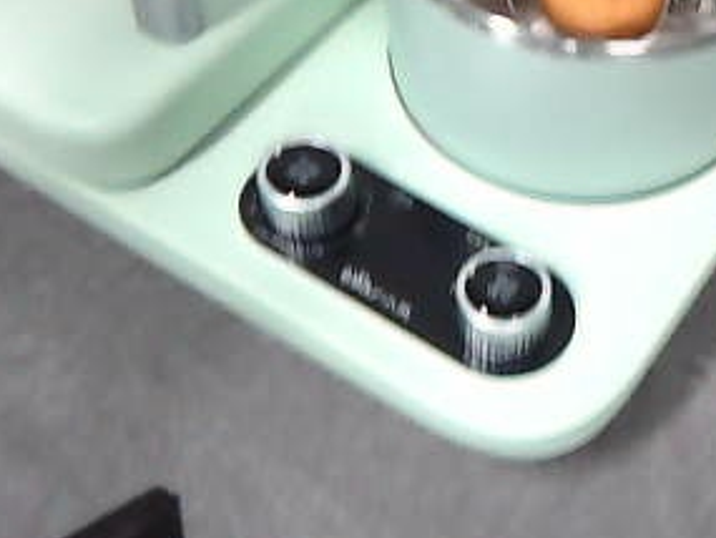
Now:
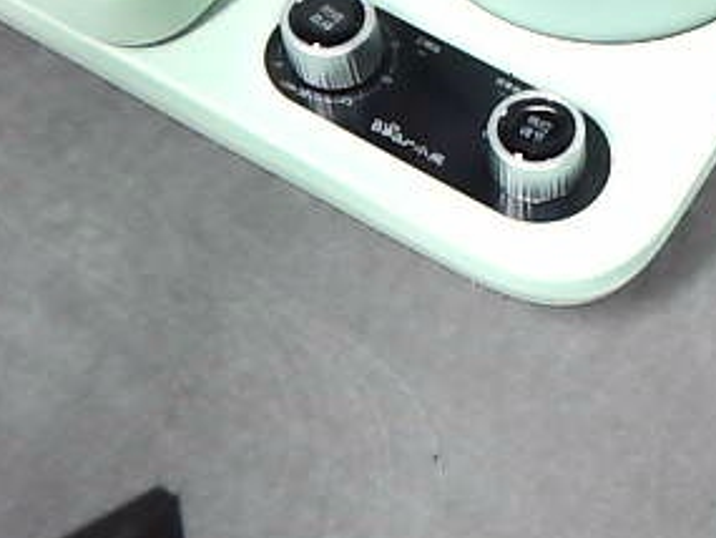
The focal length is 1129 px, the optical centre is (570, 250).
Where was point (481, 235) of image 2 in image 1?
[443, 387]
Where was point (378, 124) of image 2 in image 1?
[347, 273]
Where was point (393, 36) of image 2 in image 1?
[367, 190]
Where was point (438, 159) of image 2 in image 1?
[405, 310]
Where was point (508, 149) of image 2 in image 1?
[475, 305]
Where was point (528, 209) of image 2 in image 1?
[492, 365]
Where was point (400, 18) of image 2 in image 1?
[376, 174]
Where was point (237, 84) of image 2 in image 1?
[209, 228]
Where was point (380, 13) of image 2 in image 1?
[356, 168]
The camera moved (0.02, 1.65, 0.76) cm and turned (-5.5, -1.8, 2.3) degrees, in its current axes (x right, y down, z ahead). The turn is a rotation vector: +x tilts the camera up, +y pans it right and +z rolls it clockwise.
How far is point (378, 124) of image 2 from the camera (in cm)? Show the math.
In image 1: (347, 273)
Lens distortion: small
With the camera's turn undone = (347, 273) rotated by (5.5, 1.8, -2.3) degrees = (382, 173)
Shift in y = 173 − 124 = 49 px
Pixels from centre = 173 − 250 = -77 px
Depth = (focal length × move down − pixels from centre × move ahead) / shift = (1129 × 1.65 − (-77) × 0.76) / 49 = (1862.85 − (-58.52)) / 49 = 1921.37 / 49 = 39.2 cm
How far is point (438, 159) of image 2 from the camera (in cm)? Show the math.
In image 1: (405, 310)
Lens distortion: small
With the camera's turn undone = (405, 310) rotated by (5.5, 1.8, -2.3) degrees = (442, 207)
Shift in y = 207 − 159 = 48 px
Pixels from centre = 207 − 250 = -43 px
Depth = (focal length × move down − pixels from centre × move ahead) / shift = (1129 × 1.65 − (-43) × 0.76) / 48 = (1862.85 − (-32.68)) / 48 = 1895.53 / 48 = 39.5 cm
